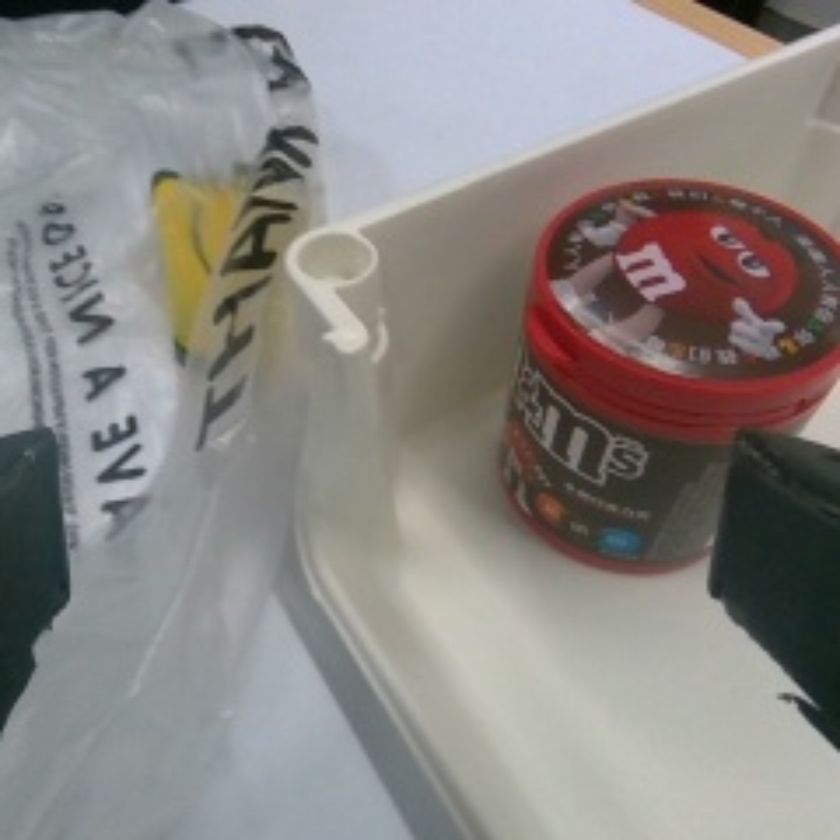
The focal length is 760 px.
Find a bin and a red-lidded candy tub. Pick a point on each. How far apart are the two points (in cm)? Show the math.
Bin: pixel (355, 278), depth ≈ 16.2 cm
Red-lidded candy tub: pixel (680, 376), depth ≈ 13.9 cm
Gap in the image plane ≈ 6.3 cm
Depth gap = 16.2 - 13.9 = 2.3 cm
Straight-line distance = sqrt(gap in the image plane^2 + depth gap^2) = sqrt(6.3^2 + 2.3^2) = 6.7 cm
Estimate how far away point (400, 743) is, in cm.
15.5
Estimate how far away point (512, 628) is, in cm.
18.6
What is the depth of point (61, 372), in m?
0.248
